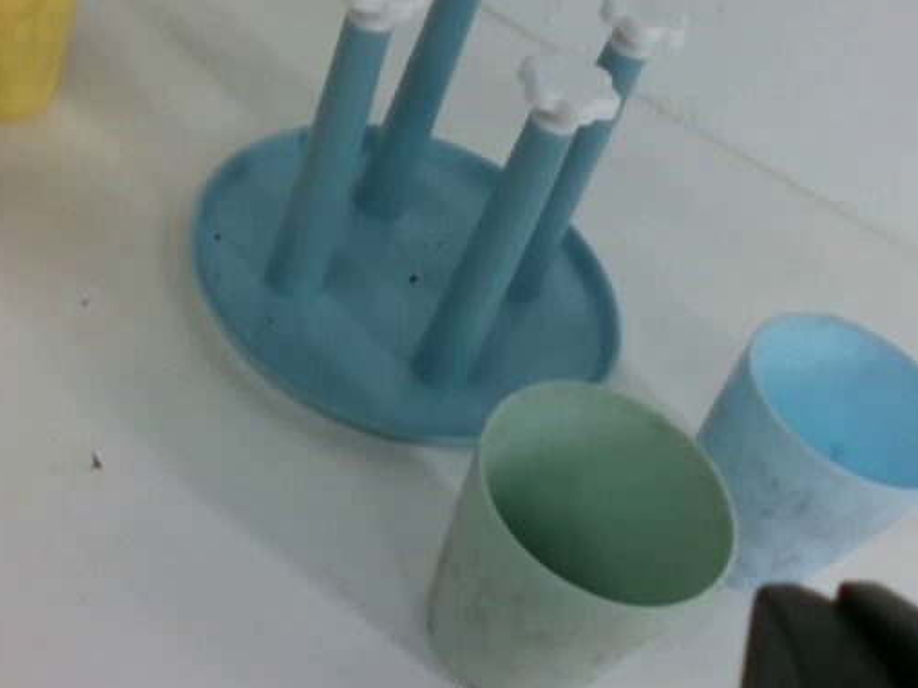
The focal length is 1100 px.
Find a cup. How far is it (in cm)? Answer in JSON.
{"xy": [585, 545], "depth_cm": 36.2}
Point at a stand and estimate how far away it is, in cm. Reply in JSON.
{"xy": [413, 283], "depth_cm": 47.5}
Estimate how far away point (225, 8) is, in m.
0.575
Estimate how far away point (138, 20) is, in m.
0.545
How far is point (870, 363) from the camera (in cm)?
39.9
